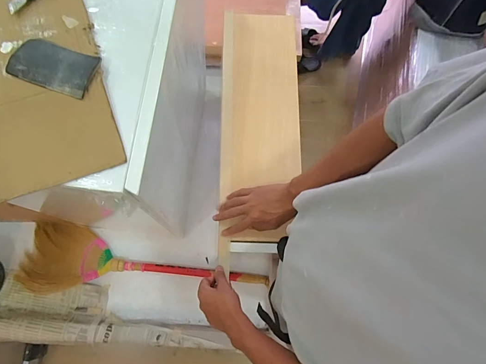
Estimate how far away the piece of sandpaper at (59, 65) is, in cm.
42.1
